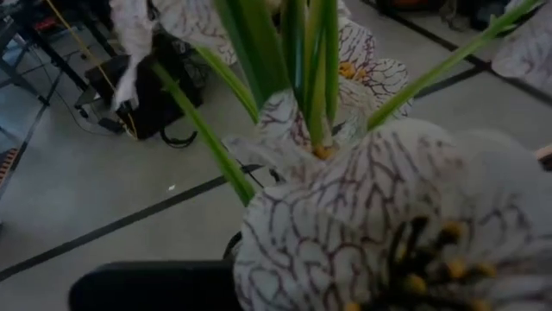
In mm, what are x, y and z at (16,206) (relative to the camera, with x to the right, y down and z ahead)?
(-2018, 370, 2137)

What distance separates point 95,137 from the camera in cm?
249.8

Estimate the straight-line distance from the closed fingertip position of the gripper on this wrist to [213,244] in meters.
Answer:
1.49

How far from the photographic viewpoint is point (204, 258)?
1450 millimetres

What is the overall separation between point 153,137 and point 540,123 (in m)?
2.53

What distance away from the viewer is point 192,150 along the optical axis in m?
2.04

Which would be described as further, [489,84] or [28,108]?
[28,108]

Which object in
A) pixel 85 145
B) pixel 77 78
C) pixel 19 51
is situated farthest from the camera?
pixel 19 51

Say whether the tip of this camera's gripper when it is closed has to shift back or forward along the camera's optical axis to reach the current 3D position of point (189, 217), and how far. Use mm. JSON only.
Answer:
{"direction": "forward", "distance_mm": 1541}

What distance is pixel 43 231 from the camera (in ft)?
6.18

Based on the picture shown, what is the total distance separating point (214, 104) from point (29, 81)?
2956mm

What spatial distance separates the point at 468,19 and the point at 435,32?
253mm

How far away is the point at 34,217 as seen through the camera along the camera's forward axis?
2.00 metres

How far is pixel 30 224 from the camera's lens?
196.2cm

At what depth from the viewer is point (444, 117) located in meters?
1.65

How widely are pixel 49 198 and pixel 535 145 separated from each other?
3.13m

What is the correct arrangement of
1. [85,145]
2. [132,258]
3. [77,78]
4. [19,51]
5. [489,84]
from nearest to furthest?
[132,258], [489,84], [85,145], [77,78], [19,51]

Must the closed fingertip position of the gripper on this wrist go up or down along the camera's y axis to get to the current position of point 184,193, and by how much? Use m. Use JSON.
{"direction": "down", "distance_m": 0.210}

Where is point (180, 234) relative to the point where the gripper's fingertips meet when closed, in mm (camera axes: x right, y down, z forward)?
(-564, 416, 1478)

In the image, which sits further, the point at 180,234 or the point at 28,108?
the point at 28,108

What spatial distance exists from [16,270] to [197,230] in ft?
3.95

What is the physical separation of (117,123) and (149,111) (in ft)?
1.62

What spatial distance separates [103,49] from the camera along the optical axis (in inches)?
113.52

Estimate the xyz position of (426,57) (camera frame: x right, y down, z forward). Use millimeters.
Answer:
(1111, -751, 2069)

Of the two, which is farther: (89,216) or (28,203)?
(28,203)

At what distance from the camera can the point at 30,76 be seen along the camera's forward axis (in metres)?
3.57

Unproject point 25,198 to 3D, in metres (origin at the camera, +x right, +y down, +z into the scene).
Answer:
(-1.987, 0.316, 2.175)
